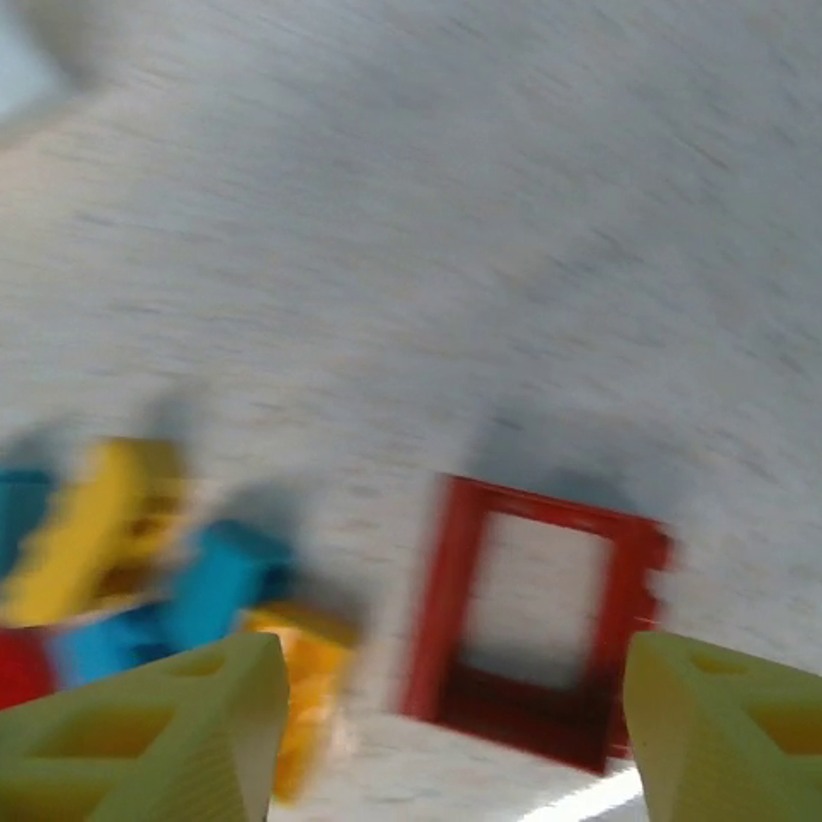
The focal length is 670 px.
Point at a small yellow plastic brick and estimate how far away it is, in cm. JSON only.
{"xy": [93, 555], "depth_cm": 19.5}
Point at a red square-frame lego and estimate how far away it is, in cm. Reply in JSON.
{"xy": [572, 726], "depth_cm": 18.5}
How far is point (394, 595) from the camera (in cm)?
20.8
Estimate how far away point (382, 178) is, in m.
0.224
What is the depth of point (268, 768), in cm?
8.5
